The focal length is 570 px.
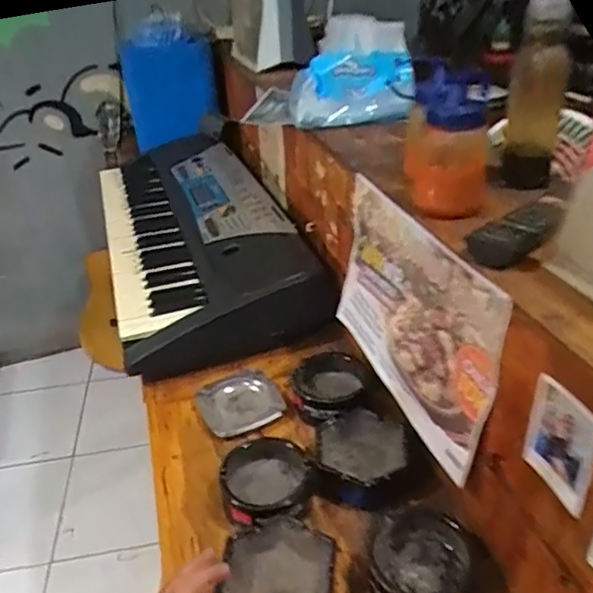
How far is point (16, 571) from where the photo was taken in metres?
1.60

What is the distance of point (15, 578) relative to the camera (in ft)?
5.24

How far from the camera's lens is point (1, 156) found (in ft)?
6.79

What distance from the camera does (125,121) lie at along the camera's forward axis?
87.91 inches

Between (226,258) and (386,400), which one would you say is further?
(226,258)

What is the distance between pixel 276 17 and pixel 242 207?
0.52m

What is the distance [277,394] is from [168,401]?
0.16 meters

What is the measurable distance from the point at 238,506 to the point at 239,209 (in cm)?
62.0

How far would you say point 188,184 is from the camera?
4.410 ft

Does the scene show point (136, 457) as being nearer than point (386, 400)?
No

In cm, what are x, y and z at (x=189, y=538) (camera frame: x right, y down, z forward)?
(-11.6, 26.2, 61.5)

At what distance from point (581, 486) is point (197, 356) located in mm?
581

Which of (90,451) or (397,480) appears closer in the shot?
(397,480)

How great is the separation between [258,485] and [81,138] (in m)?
1.95

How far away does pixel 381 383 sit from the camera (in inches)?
28.48

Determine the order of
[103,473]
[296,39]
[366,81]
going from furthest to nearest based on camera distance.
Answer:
[103,473], [296,39], [366,81]

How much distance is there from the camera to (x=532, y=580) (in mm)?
493

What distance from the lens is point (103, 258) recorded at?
227.8 centimetres

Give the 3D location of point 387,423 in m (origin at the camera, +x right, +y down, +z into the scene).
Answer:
(0.114, 0.159, 0.713)

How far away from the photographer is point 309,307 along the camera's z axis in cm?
87.7

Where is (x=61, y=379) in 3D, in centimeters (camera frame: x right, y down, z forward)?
(-93.5, 33.2, 226.6)

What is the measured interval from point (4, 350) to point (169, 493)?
2.07 meters

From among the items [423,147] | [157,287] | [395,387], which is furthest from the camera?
[157,287]
